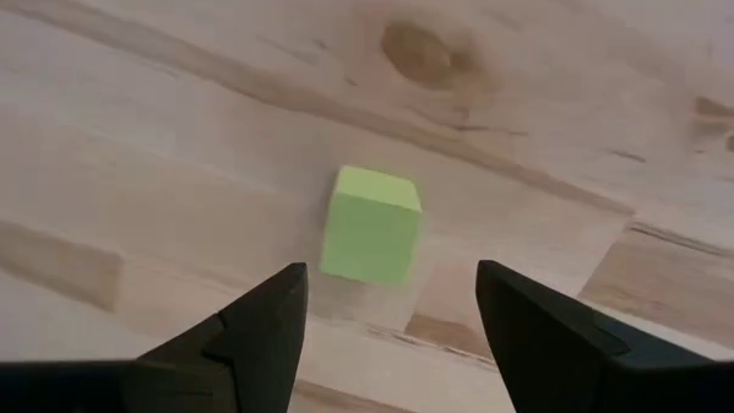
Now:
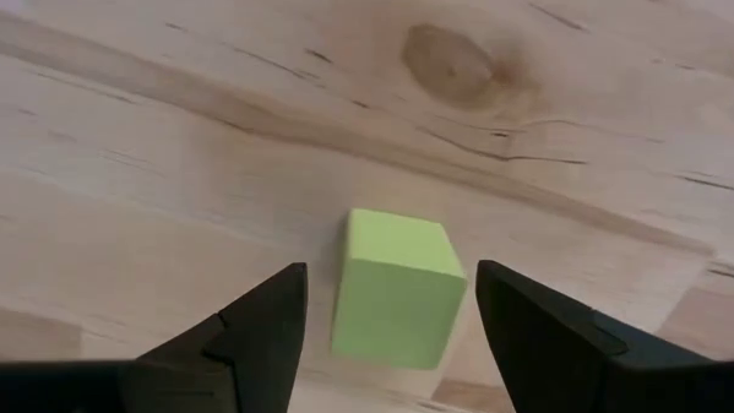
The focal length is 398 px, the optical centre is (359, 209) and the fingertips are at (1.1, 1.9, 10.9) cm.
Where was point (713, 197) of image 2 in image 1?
[633, 168]
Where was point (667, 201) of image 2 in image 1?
[594, 169]
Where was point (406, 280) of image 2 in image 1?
[377, 212]
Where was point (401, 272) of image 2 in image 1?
[373, 206]
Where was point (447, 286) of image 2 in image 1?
[410, 218]
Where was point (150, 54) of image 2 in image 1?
[194, 39]
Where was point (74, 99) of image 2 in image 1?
[135, 73]
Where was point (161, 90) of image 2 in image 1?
[201, 67]
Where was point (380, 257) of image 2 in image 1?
[358, 194]
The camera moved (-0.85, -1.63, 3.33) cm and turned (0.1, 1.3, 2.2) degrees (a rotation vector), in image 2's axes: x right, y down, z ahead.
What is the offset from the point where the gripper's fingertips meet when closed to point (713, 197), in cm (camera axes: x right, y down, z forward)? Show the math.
Same point in image 1: (633, 168)
Lens distortion: small
Corrected for the turn = (633, 168) rotated by (-0.1, -1.3, -2.2) degrees = (618, 159)
Parallax in x = 618 − 713 = -95 px
Pixels from centre = 618 − 359 = 259 px
Depth = (focal length × move right − pixels from centre × move ahead) / parallax = (398 × (-0.85) − 259 × 3.33) / (-95) = (-338.3 − 862.47) / (-95) = -1200.77 / (-95) = 12.6 cm
Right of the camera ≈ 11.4 cm
Down from the camera ≈ -0.4 cm
Offset = (right, down, depth) − fingertips = (11.4, -0.4, 12.6) − (1.1, 1.9, 10.9) = (10.3, -2.3, 1.7) cm
Between the fingers? no
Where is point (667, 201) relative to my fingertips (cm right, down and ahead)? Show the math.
Same point in image 1: (594, 169)
Lens distortion: small
Corrected for the turn = (594, 169) rotated by (-0.1, -1.3, -2.2) degrees = (580, 162)
Parallax in x = 580 − 667 = -87 px
Pixels from centre = 580 − 359 = 221 px
Depth = (focal length × move right − pixels from centre × move ahead) / parallax = (398 × (-0.85) − 221 × 3.33) / (-87) = (-338.3 − 735.93) / (-87) = -1074.23 / (-87) = 12.3 cm
Right of the camera = (x − centre x) × depth / focal length = (667 − 359) × 12.3 / 398 = 9.5 cm
Down from the camera = (y − centre y) × depth / focal length = (201 − 209) × 12.3 / 398 = -0.2 cm
Offset = (right, down, depth) − fingertips = (9.5, -0.2, 12.3) − (1.1, 1.9, 10.9) = (8.4, -2.1, 1.4) cm
Between the fingers? no
